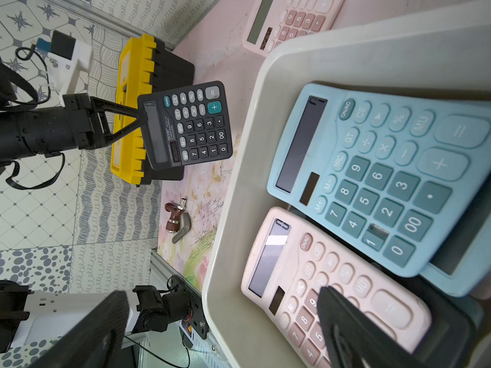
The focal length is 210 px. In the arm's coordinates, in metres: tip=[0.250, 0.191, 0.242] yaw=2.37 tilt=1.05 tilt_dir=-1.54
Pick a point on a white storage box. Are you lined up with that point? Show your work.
White storage box: at (447, 53)
Where the gripper would land if it went straight down: (349, 264)
Offset right in the picture ≈ 0.077 m
Offset up in the picture ≈ 0.121 m
Picture right, in the arm's axes = (cos(yaw), sin(yaw)) = (cos(2.37), sin(2.37)) = (-0.717, 0.697)
Picture up, in the arm's axes = (-sin(yaw), cos(yaw)) = (-0.697, -0.717)
Move = offset right × picture right + offset up × picture up = 0.077 × (-0.717, 0.697) + 0.121 × (-0.697, -0.717) = (-0.140, -0.033) m
Target = tip + move = (0.250, 0.191) + (-0.140, -0.033) = (0.110, 0.158) m
Distance to move = √((-0.140)² + (-0.033)²) = 0.144 m
Lined up (within 0.02 m)? 0.144 ≥ 0.02, so no
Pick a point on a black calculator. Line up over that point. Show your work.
Black calculator: at (187, 133)
Where the gripper would land if it went straight down: (349, 264)
Offset right in the picture ≈ -0.216 m
Offset up in the picture ≈ 0.169 m
Picture right, in the arm's axes = (cos(yaw), sin(yaw)) = (cos(2.37), sin(2.37)) = (-0.717, 0.697)
Picture up, in the arm's axes = (-sin(yaw), cos(yaw)) = (-0.697, -0.717)
Move = offset right × picture right + offset up × picture up = -0.216 × (-0.717, 0.697) + 0.169 × (-0.697, -0.717) = (0.037, -0.272) m
Target = tip + move = (0.250, 0.191) + (0.037, -0.272) = (0.287, -0.081) m
Distance to move = √(0.037² + (-0.272)²) = 0.275 m
Lined up to begin with (within 0.02 m)? 0.275 ≥ 0.02, so no
